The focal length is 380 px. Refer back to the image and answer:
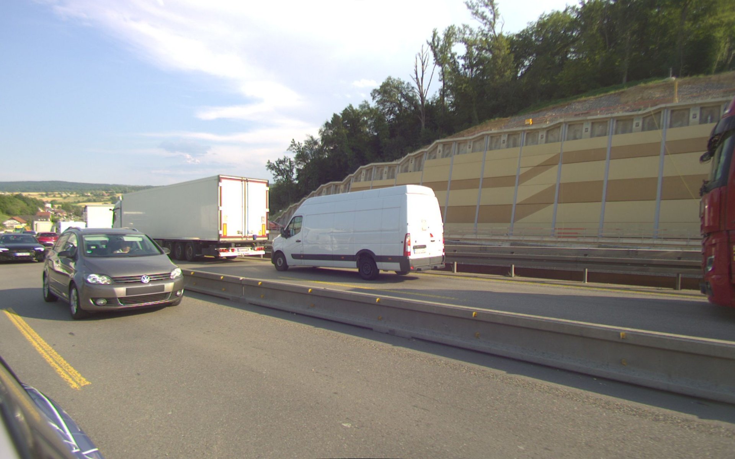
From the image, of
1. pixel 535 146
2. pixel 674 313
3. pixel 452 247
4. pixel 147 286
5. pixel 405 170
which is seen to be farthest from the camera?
pixel 405 170

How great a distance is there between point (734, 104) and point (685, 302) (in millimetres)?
3656

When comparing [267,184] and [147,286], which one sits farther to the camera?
[267,184]

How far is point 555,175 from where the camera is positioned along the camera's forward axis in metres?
47.1

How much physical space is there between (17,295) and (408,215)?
9864mm

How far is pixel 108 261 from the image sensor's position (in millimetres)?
7488

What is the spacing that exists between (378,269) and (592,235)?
4160 cm

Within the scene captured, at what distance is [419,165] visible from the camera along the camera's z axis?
202ft

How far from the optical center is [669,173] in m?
40.2

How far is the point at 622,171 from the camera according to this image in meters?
42.9

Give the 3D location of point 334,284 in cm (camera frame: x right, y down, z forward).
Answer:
(-77, 154, 1072)

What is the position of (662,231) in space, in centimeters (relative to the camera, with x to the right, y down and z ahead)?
(3138, 33, 3988)

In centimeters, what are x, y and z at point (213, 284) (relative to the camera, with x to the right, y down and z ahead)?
(-347, 128, 896)

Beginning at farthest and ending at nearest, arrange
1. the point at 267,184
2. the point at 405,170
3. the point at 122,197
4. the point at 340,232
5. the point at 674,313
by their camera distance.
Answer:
the point at 405,170
the point at 122,197
the point at 267,184
the point at 340,232
the point at 674,313

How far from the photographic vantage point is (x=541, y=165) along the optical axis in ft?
159

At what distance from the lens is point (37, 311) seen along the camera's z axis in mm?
7238

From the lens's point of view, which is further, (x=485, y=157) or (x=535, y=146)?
(x=485, y=157)

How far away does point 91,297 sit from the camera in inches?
274

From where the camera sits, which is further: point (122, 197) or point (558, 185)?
point (558, 185)

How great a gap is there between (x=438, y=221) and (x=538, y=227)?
134 ft

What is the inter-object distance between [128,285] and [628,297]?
10.2 metres

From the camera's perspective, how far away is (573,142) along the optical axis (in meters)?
46.4

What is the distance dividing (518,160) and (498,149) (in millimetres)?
3944
